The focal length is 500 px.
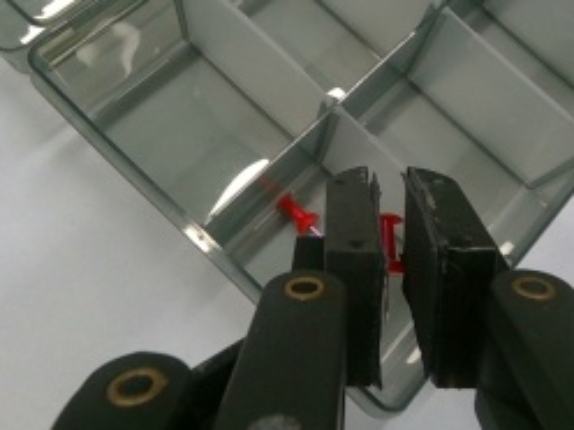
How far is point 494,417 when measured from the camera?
0.232 feet

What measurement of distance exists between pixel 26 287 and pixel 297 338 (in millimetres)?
125

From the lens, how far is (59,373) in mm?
154

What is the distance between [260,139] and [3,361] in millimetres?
102

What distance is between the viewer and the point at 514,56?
0.630ft

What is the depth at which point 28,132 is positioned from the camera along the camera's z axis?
0.563 feet

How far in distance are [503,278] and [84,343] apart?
128 millimetres

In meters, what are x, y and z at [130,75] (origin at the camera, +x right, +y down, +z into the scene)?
(-0.053, -0.048, 0.177)

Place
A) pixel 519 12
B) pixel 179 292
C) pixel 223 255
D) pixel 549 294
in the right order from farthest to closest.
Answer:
pixel 519 12
pixel 179 292
pixel 223 255
pixel 549 294

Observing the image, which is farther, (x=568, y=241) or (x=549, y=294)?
(x=568, y=241)

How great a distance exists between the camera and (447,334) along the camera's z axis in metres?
0.078

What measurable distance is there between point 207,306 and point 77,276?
0.133 ft

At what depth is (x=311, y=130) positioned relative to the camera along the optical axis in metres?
0.135

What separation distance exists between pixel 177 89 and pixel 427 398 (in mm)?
133

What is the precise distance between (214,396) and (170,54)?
0.465 ft

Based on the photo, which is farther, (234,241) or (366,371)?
(234,241)

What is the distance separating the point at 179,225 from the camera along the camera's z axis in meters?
0.127

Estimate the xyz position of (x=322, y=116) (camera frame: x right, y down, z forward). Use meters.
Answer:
(0.010, -0.027, 0.135)

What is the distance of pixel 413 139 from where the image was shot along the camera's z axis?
0.179m

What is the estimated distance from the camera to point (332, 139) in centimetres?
15.0

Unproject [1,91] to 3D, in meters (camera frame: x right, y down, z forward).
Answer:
(-0.094, -0.041, 0.175)

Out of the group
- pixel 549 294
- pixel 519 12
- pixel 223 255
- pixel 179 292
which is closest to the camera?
pixel 549 294

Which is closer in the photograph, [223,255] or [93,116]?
[223,255]
